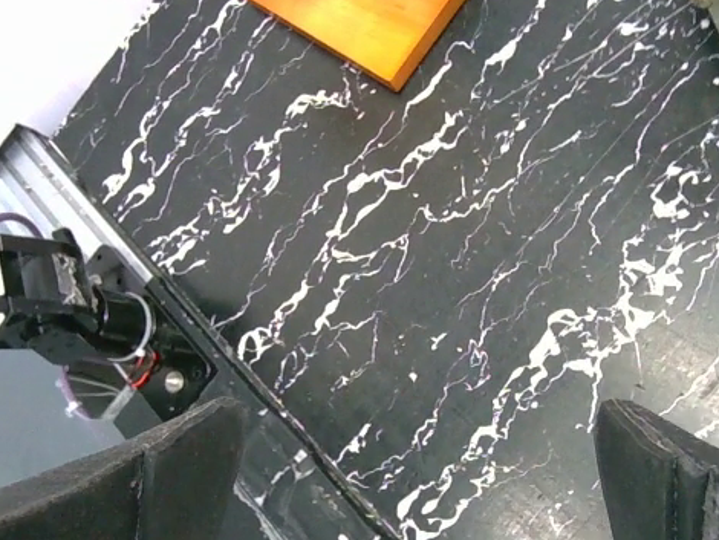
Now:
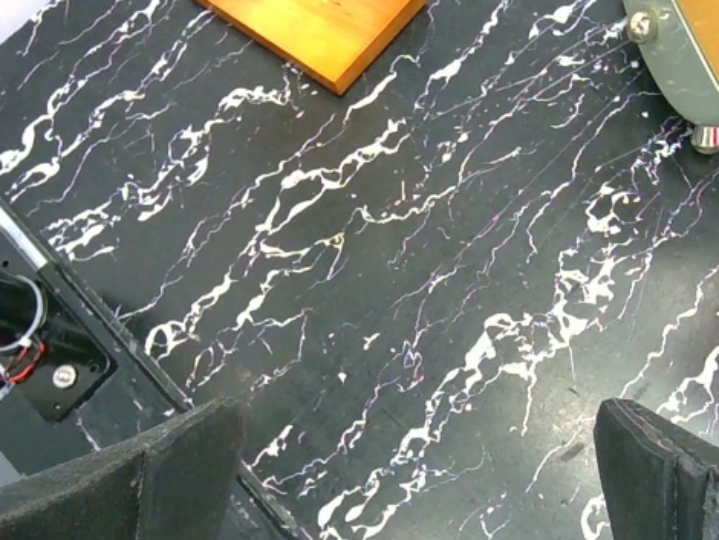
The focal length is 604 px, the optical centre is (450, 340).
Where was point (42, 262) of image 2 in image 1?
[148, 277]
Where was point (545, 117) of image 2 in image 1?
[606, 95]
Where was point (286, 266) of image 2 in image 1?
[357, 270]
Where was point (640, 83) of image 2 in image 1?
[711, 45]
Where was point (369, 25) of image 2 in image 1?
[420, 16]
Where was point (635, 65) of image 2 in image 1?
[705, 24]
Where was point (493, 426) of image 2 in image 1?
[559, 423]
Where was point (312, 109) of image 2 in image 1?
[372, 109]
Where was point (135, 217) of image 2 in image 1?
[221, 230]
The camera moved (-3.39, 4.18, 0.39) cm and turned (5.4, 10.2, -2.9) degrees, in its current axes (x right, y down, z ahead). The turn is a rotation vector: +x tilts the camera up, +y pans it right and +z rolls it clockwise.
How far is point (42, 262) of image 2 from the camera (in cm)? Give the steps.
Match in image 1: (148, 277)
Lens distortion: small
Corrected for the turn = (148, 277) rotated by (-5.4, -10.2, 2.9) degrees = (4, 311)
Parallax in y = 311 − 262 = 49 px
Pixels from centre = 311 − 340 = -29 px
Depth = (focal length × move down − pixels from centre × move ahead) / parallax = (604 × 4.18 − (-29) × 0.39) / 49 = (2524.72 − (-11.31)) / 49 = 2536.03 / 49 = 51.8 cm
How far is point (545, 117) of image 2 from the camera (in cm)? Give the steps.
Match in image 1: (606, 95)
Lens distortion: small
Corrected for the turn = (606, 95) rotated by (-5.4, -10.2, 2.9) degrees = (502, 170)
Parallax in y = 170 − 117 = 53 px
Pixels from centre = 170 − 340 = -170 px
Depth = (focal length × move down − pixels from centre × move ahead) / parallax = (604 × 4.18 − (-170) × 0.39) / 53 = (2524.72 − (-66.3)) / 53 = 2591.02 / 53 = 48.9 cm
